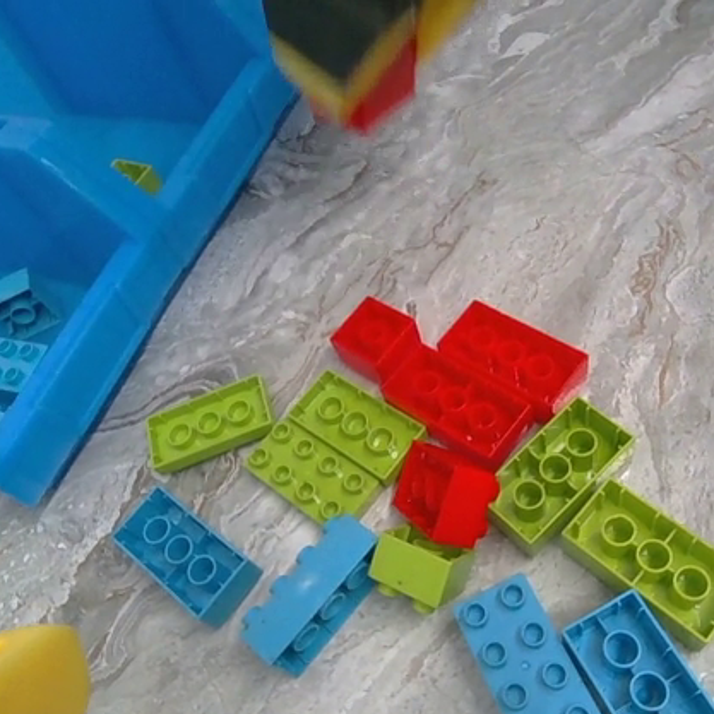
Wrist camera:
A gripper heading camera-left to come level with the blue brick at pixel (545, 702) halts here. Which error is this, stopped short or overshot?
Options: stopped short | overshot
overshot
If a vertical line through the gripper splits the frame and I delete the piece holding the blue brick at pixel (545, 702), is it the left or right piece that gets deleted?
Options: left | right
right
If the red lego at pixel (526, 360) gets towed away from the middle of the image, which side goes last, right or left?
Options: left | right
left
